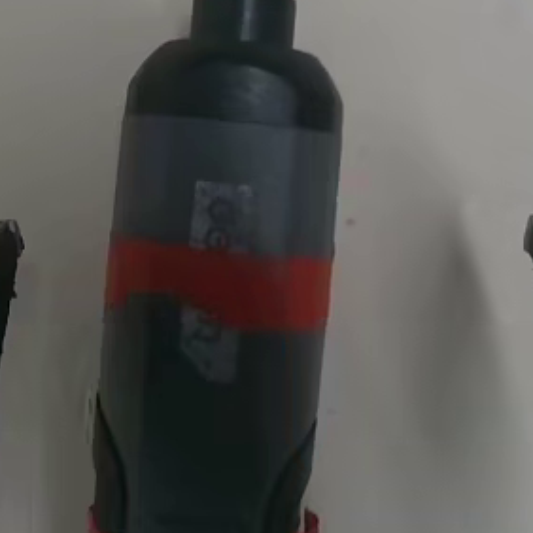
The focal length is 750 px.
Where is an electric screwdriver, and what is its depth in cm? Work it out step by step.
Pixel: (218, 303)
Edge pixels: (110, 250), (331, 262)
Apparent size = √((331 - 110)² + (262 - 250)²) = 221 px
True size ≈ 2.9 cm
Distance = focal length · true size / apparent size = 750 · 2.9 / 221 = 9.8 cm
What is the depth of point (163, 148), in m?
0.095
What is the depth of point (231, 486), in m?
0.092
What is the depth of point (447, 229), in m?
0.119
